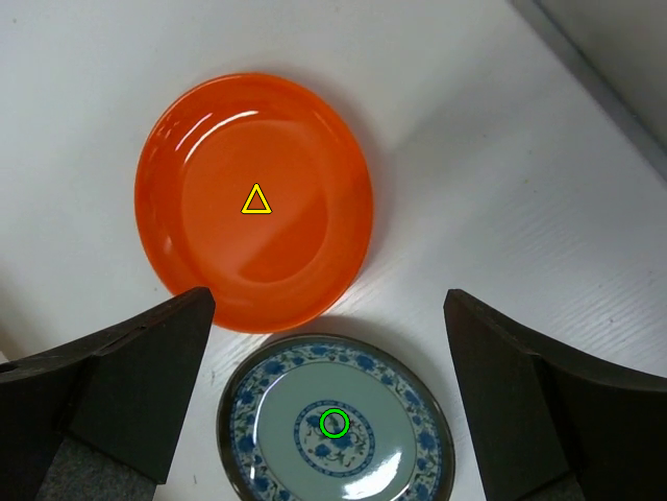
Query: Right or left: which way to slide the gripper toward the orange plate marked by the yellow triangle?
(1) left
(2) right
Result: 1
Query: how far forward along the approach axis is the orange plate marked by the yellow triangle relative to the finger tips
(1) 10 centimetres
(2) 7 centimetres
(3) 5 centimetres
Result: 1
